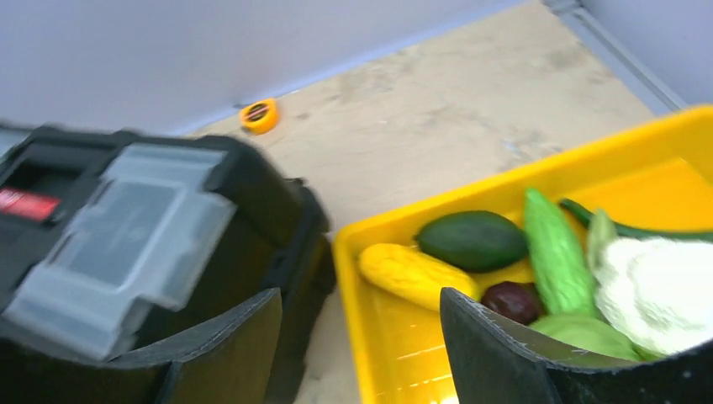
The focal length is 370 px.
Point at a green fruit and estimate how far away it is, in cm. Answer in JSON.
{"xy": [471, 239], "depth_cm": 32.9}
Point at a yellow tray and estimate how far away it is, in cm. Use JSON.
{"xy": [640, 174], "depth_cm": 36.4}
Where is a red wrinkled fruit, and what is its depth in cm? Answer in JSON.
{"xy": [511, 298], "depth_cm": 30.1}
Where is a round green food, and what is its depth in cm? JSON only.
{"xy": [578, 330], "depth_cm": 23.8}
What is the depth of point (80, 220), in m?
0.257
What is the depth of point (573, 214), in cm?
35.9
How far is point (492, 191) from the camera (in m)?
0.356
